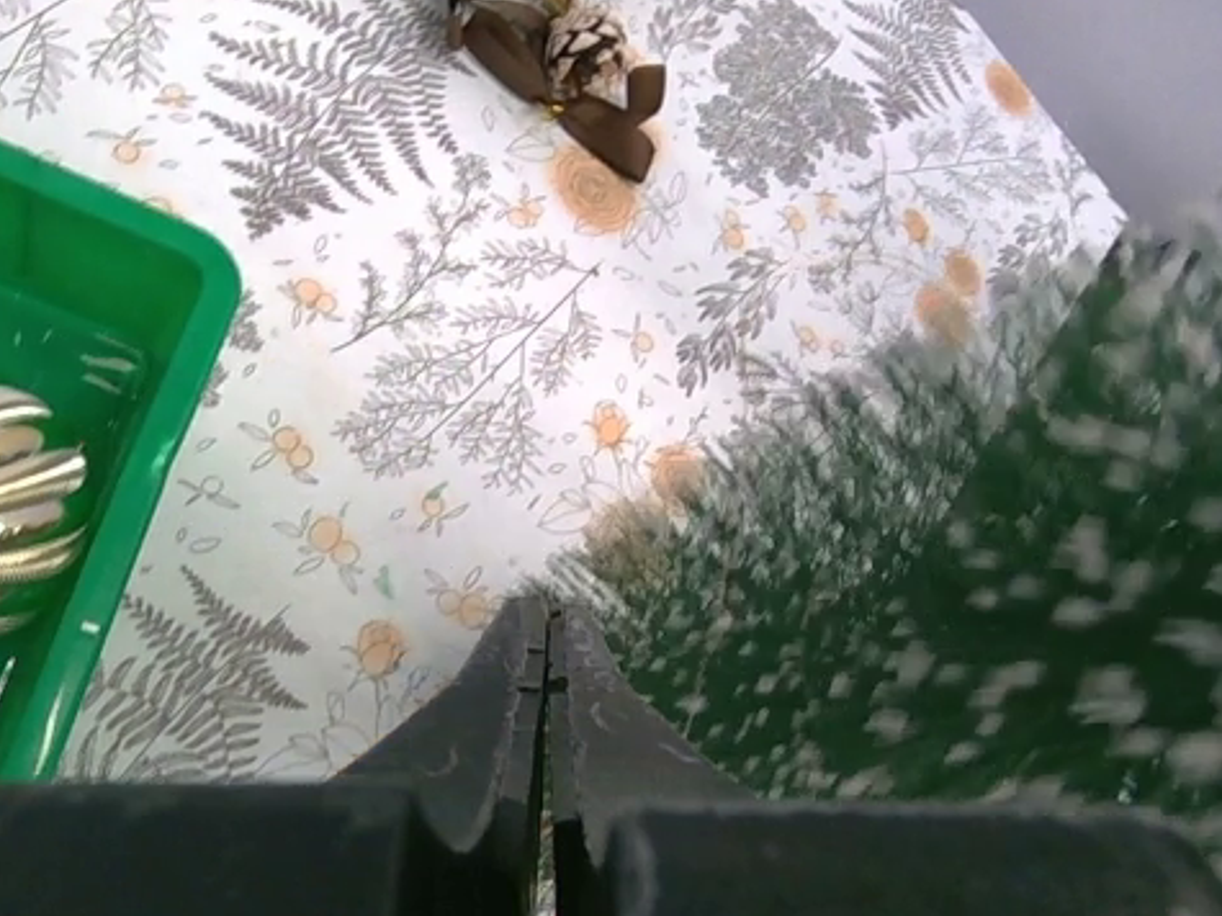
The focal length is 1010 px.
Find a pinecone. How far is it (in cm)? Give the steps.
Pixel: (585, 37)
Edge pixels: (586, 9), (586, 91)
Apparent span = 91 - 9 = 82 px
Actual span ~ 3.5 cm
Depth = focal length * actual span / apparent span = 1010 * 3.5 / 82 = 43.1 cm
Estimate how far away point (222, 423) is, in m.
0.349
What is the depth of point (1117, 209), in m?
0.681
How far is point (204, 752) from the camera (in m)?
0.315
